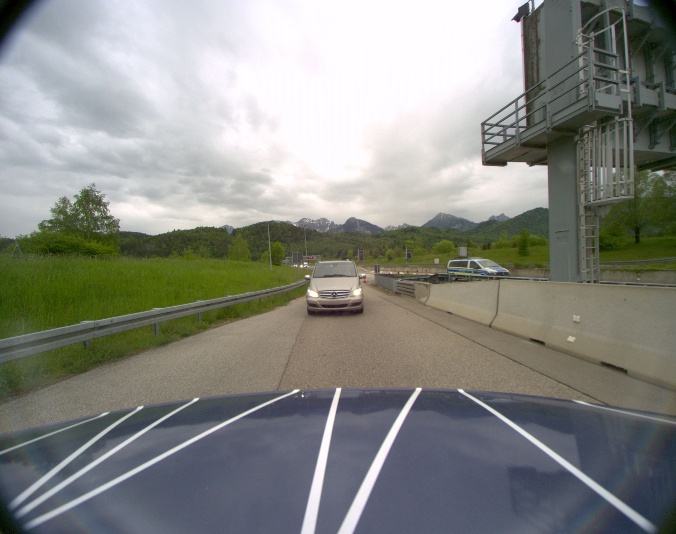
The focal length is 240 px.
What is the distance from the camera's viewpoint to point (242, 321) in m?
8.04

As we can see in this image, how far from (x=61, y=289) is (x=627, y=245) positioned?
59835 millimetres

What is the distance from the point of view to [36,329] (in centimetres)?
521

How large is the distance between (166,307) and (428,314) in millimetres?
8714

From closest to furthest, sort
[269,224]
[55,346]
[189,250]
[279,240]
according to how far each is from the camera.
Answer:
1. [55,346]
2. [269,224]
3. [189,250]
4. [279,240]

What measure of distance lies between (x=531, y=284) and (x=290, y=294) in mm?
11862

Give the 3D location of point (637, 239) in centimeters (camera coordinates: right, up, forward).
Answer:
(4531, 460, 3605)

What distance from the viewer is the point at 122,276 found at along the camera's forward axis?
9519 millimetres

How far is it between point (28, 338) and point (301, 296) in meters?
10.6

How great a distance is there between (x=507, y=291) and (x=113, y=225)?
43747mm

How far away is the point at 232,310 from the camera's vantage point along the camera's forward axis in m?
8.31

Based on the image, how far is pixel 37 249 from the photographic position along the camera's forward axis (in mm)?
13823

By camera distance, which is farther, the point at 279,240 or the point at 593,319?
the point at 279,240

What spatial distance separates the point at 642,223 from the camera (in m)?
33.8

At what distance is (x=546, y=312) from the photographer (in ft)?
14.4

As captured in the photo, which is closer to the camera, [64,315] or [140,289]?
[64,315]

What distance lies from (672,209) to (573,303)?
1748 inches

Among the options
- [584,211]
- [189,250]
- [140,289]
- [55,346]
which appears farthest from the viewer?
[189,250]

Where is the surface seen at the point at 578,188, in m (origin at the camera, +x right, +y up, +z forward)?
(6.13, 2.09, 6.09)

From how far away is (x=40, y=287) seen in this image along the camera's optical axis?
6569mm

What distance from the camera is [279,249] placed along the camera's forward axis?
55.8m

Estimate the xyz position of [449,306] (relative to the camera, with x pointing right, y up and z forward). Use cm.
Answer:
(356, -118, 768)
